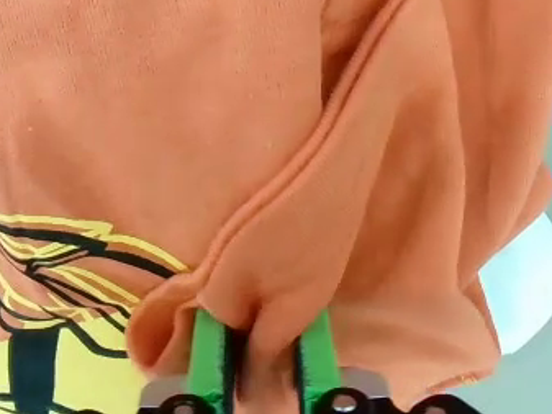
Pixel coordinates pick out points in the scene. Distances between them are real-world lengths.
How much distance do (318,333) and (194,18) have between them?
0.07m

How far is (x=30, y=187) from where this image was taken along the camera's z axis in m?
0.12

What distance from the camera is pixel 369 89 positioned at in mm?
111

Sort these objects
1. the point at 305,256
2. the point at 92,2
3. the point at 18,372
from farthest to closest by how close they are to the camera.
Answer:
the point at 18,372
the point at 305,256
the point at 92,2

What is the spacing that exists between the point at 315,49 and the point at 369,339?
0.08m

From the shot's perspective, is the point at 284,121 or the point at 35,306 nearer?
the point at 284,121

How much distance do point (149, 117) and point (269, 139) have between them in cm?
2.3

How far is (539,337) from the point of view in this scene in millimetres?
272

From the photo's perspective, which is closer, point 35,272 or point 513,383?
point 35,272

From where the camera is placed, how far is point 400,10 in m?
0.11

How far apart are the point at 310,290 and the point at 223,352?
23 millimetres

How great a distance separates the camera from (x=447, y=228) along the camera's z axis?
0.13 metres

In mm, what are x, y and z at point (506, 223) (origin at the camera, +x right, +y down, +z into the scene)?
(57, 5, 139)

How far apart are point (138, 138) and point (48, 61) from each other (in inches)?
0.91

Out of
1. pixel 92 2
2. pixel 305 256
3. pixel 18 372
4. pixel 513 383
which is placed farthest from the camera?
pixel 513 383

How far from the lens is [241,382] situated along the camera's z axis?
0.437 feet

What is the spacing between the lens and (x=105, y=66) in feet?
0.34

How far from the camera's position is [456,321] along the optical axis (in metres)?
0.14

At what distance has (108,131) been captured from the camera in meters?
0.11

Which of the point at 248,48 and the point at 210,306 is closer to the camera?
the point at 248,48

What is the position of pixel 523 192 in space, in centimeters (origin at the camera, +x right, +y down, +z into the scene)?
(6.0, -0.3, 13.5)

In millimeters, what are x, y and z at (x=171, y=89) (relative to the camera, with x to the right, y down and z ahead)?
(-19, -22, 107)

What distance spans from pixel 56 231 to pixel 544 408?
0.934 feet
